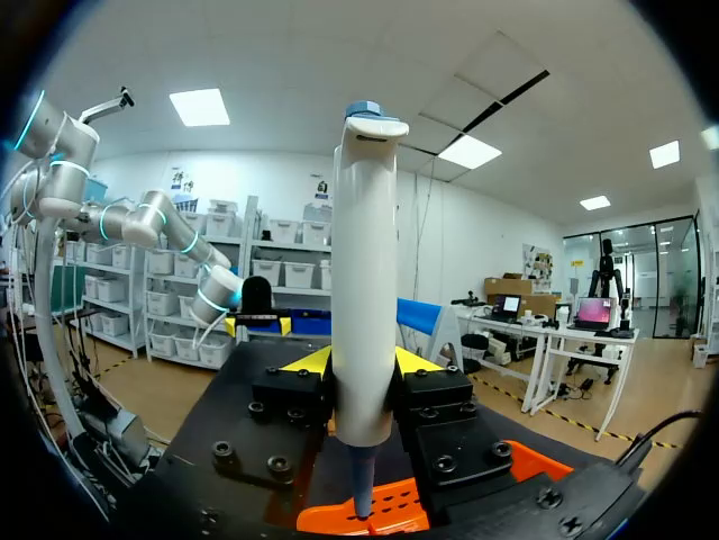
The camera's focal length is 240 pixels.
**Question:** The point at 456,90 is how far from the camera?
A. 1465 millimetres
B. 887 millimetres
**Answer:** A.

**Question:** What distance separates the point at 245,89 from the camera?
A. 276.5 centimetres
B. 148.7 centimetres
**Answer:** B.

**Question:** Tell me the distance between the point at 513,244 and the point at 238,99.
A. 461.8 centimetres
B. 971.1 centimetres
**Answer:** A.

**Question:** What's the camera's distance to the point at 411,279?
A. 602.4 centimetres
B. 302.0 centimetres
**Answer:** B.

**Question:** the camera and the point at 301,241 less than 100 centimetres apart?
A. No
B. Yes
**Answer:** A.

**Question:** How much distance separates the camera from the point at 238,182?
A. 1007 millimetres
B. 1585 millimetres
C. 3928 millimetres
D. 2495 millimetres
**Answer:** D.

